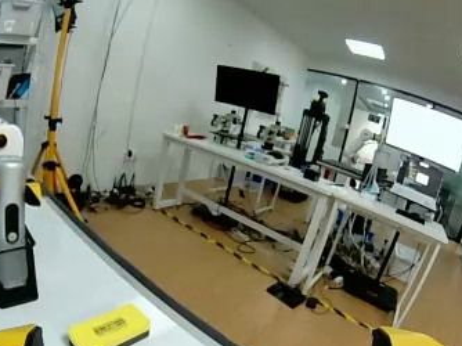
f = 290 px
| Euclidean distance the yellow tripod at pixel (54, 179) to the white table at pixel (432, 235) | 95.1 inches |
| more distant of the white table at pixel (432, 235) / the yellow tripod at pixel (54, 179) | The yellow tripod |
